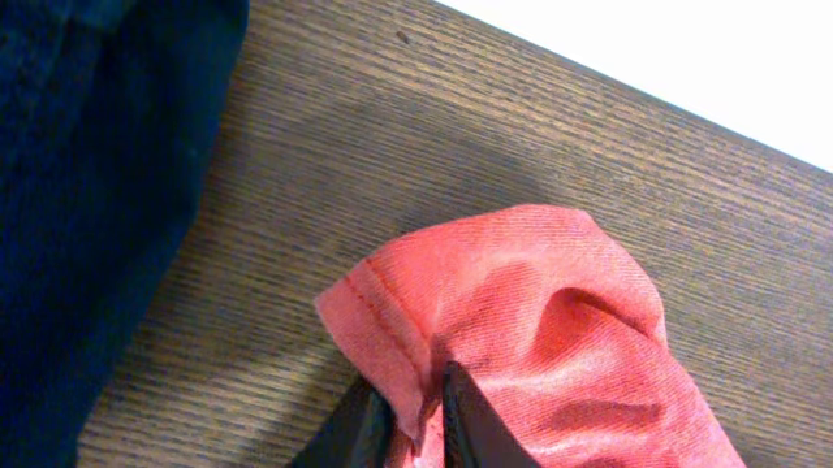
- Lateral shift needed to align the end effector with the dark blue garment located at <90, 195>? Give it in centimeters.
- 6.1 centimeters left
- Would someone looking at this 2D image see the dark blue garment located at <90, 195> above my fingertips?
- yes
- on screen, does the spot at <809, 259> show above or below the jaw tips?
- above
